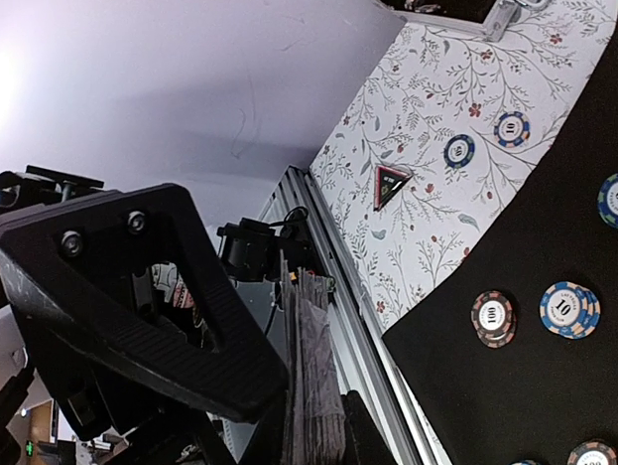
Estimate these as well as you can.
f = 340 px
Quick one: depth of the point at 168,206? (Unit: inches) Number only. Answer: 3.8
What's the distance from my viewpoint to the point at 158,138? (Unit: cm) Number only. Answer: 56.5
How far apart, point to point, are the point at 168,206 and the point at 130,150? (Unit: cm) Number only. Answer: 56.8
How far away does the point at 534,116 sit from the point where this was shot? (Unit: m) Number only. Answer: 0.263
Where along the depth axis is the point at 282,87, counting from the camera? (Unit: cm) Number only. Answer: 56.0
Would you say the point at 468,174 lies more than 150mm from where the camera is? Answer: yes
